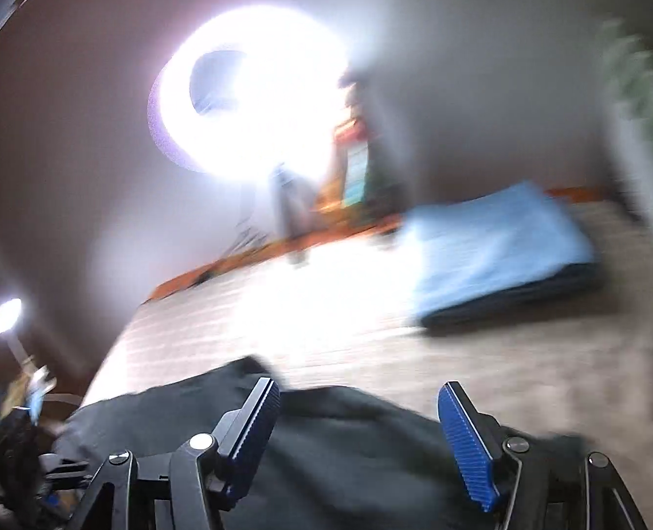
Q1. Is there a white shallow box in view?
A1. No

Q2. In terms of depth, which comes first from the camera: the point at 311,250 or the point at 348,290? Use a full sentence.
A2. Between the point at 311,250 and the point at 348,290, the one more in the foreground is the point at 348,290.

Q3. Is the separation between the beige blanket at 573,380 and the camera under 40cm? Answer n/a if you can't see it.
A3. Yes

